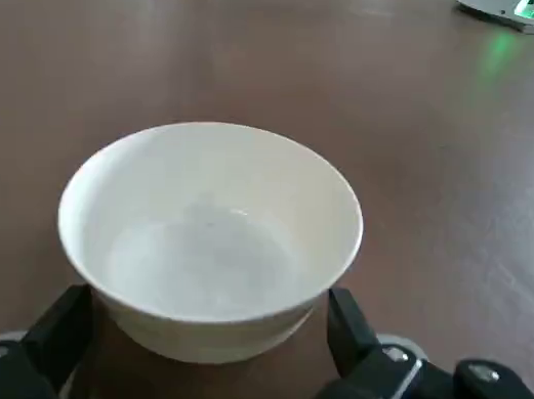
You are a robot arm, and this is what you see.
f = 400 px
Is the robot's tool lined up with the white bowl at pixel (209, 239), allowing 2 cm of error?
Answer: Yes.
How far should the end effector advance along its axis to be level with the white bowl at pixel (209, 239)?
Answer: 3.6 cm.
